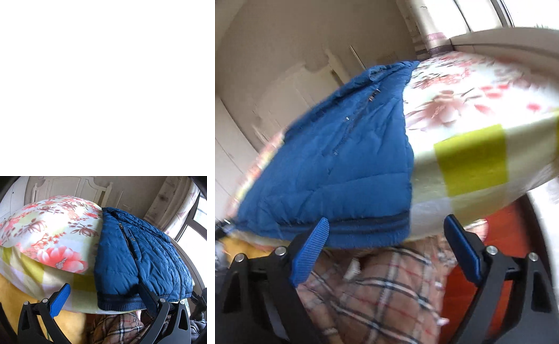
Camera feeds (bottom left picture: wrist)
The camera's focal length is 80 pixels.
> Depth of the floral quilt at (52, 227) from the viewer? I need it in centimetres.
~13.5 centimetres
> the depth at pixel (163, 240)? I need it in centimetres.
~37.5 centimetres
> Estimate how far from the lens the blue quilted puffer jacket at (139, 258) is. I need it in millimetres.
~143 millimetres
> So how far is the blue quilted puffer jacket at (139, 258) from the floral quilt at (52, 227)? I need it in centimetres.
~19.3 centimetres
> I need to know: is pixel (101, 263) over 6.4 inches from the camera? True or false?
False
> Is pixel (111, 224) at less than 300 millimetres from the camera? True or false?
True
